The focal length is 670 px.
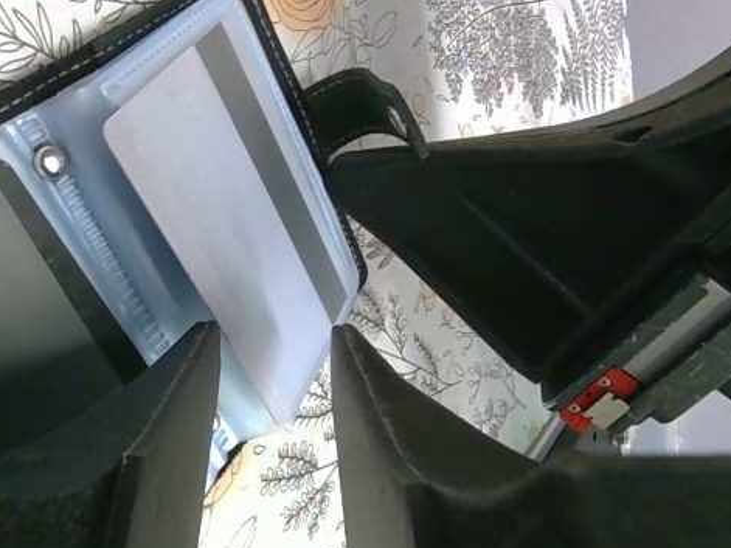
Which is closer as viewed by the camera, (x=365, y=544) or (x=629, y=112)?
(x=365, y=544)

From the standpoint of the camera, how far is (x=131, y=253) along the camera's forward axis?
0.13 metres

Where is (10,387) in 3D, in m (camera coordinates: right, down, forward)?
(-0.064, 0.021, 0.114)

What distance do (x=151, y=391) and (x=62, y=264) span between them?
0.04 m

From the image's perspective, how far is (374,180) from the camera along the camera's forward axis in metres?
0.19

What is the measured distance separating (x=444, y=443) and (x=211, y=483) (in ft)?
0.34

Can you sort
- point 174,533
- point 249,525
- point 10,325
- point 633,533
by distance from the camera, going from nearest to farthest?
point 633,533 → point 174,533 → point 10,325 → point 249,525

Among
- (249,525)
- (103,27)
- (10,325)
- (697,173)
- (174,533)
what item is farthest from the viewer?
(249,525)

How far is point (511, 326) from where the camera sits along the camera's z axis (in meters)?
0.19

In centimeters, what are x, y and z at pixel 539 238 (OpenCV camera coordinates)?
(4.5, -0.9, 18.1)

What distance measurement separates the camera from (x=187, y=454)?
0.336 feet

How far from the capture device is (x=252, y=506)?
0.600 feet

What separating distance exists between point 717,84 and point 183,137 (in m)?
0.13

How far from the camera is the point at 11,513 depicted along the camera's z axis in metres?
0.04

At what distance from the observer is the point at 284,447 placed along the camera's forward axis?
0.19 metres

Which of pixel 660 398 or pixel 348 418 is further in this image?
pixel 660 398

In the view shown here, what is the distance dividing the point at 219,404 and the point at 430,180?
0.08 meters

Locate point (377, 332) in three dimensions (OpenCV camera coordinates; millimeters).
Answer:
(4, 20, 233)

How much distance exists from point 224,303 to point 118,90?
0.168ft

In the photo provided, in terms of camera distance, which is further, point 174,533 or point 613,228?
point 613,228

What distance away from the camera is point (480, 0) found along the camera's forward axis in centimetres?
29.2

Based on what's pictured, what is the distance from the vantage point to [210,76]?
0.15 metres
